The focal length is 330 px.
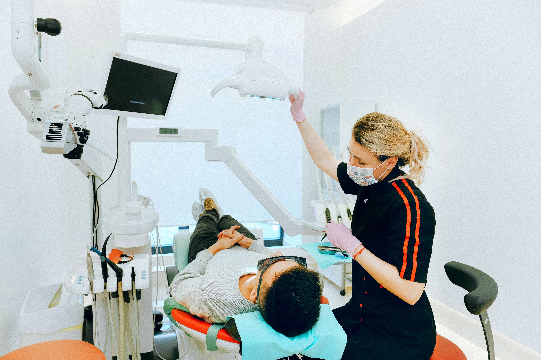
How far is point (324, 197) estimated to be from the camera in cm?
367

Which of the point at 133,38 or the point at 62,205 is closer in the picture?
the point at 133,38

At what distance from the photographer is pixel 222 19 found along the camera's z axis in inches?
133

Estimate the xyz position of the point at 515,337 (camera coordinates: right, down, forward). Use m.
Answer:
(1.47, 0.95, 1.99)

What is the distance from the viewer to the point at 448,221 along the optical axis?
8.15ft

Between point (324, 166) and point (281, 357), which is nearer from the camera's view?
point (281, 357)

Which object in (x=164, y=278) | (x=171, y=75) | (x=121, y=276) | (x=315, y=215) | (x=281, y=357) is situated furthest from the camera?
(x=315, y=215)

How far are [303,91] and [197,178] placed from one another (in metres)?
1.49

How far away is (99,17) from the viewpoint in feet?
9.97

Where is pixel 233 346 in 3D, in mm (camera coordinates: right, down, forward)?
(-118, 540, 1075)

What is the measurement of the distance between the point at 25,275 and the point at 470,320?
2.78m

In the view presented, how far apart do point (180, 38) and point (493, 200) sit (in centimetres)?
211

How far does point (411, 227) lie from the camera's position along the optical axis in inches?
43.7

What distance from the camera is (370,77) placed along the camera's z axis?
336cm

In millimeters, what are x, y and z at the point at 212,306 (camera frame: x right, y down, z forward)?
(-214, 473, 1238)

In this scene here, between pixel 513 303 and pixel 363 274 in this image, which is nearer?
pixel 363 274

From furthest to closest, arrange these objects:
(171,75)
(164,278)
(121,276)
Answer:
(164,278), (171,75), (121,276)

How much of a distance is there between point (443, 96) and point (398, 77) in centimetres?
58

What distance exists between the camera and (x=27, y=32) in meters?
1.06

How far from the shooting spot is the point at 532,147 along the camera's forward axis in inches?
75.4

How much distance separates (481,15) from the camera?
2201 millimetres

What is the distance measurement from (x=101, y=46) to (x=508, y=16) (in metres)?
3.19

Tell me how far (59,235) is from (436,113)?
3136mm
